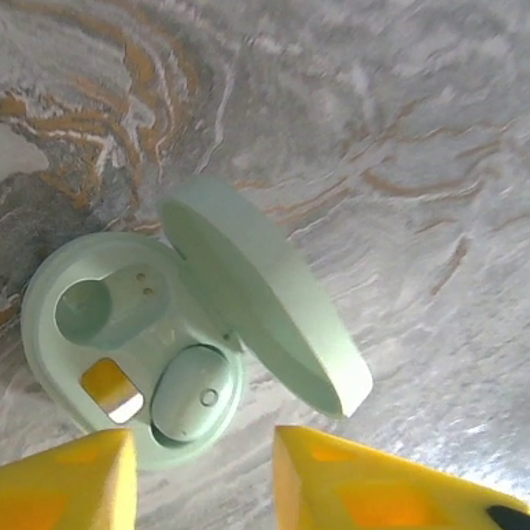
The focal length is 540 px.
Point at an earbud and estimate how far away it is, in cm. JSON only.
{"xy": [197, 383], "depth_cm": 11.9}
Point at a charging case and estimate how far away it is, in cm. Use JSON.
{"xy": [118, 304], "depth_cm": 12.1}
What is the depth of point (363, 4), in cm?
15.3
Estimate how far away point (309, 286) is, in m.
0.09
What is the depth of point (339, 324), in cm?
9.4
